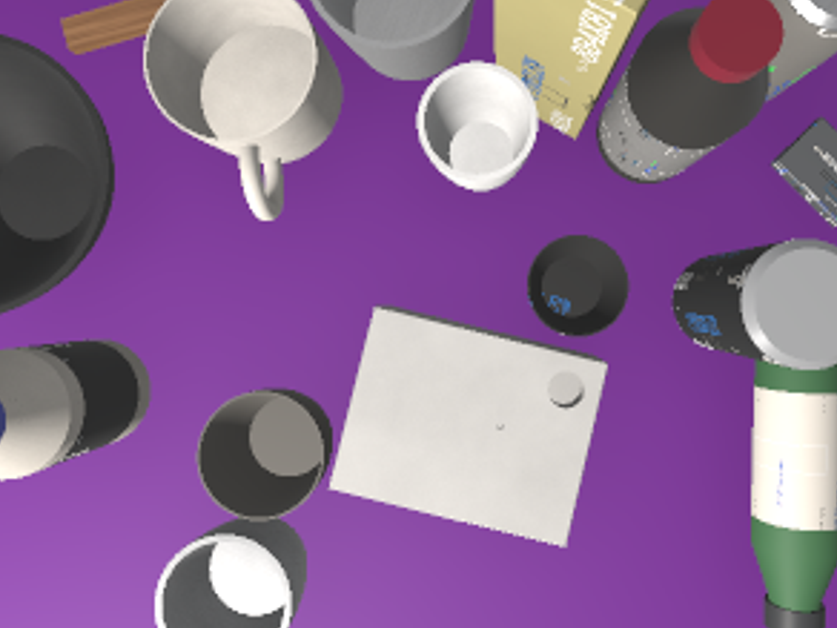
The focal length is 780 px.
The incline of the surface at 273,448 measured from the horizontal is 1°.
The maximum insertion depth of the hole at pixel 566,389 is 0.6 inches.
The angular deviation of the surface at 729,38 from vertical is 90°.
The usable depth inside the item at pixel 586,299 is 1.4 inches.
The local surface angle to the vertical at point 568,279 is 90°.
